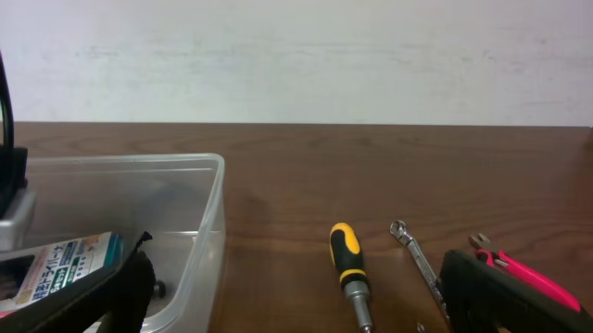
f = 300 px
- How far to go forward till I'm level with the silver wrench @ (398, 230)? Use mm. Reply in plain English.
- Looks like 207mm.
- Compute the lateral displacement of the silver wrench @ (398, 230) from the center of the fingertips. Use mm. Reply in plain English.
- Looks like 117mm to the right.
- Along the viewing direction, how far away is the screwdriver @ (345, 246)? Use mm. Reply in plain English.
- Around 289mm.
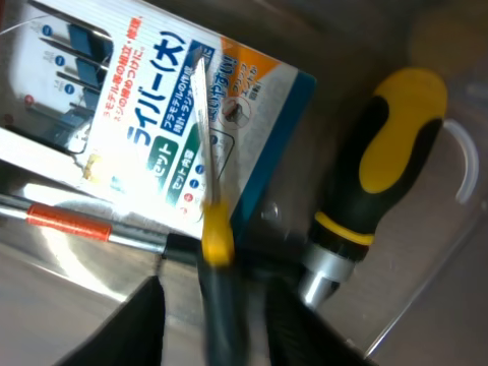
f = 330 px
- How far to go forward till I'm level with the screwdriver @ (386, 147)? Use mm. Reply in plain English.
- Looks like 44mm.
- Compute the lateral displacement of the screwdriver @ (386, 147) from the center of the fingertips. Use mm. Reply in plain English.
- Looks like 64mm to the right.
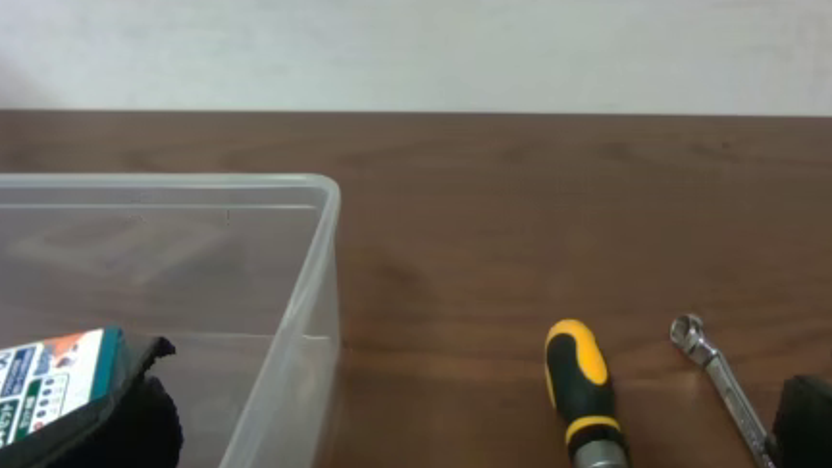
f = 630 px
- How far to go forward till I'm level with the screwdriver @ (576, 368)? Use mm. Reply in plain English.
- Looks like 159mm.
- Compute the lateral displacement of the screwdriver @ (576, 368) from the center of the fingertips. Use mm. Reply in plain English.
- Looks like 48mm to the right.
